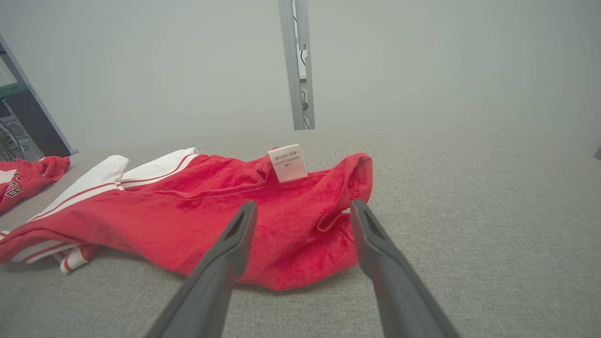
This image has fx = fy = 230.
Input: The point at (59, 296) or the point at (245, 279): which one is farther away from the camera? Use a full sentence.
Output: Depth comparison of the point at (59, 296) and the point at (245, 279): the farther is the point at (59, 296).
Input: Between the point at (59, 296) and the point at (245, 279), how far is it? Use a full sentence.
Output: Measured in 3D, the distance from the point at (245, 279) to the point at (59, 296) is 18.0cm.
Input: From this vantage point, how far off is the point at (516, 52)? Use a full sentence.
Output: The picture puts the point at (516, 52) at a depth of 58.0cm.
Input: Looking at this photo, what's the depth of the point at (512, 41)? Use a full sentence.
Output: The point at (512, 41) sits 56.7cm from the camera.
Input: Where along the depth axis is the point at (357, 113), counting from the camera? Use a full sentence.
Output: Relative to the camera, the point at (357, 113) sits at a depth of 73.5cm.
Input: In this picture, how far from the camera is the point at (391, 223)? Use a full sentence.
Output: The depth of the point at (391, 223) is 22.0cm.
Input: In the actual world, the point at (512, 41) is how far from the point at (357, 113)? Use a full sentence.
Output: Measured point to point, the point at (512, 41) and the point at (357, 113) are 42.7cm apart.
